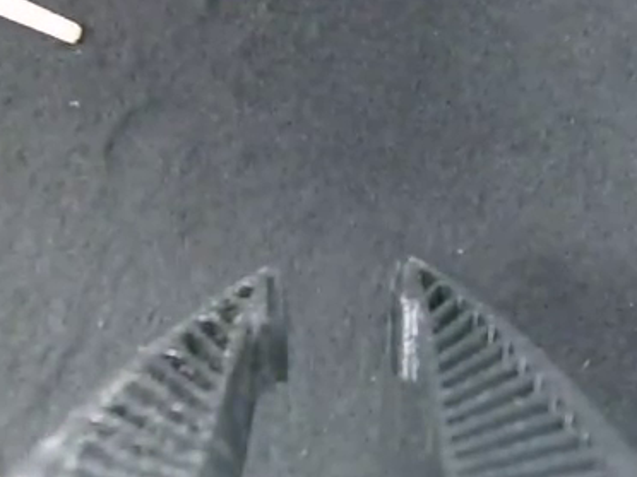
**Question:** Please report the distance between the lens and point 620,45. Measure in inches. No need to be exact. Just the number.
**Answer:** 7

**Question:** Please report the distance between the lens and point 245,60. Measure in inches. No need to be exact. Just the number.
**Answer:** 7

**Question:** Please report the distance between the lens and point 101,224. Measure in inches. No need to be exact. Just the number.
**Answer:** 7

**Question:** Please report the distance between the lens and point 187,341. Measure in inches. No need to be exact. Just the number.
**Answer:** 4

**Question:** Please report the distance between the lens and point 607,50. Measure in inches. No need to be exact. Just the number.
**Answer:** 7

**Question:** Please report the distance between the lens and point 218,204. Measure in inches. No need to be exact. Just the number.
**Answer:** 7

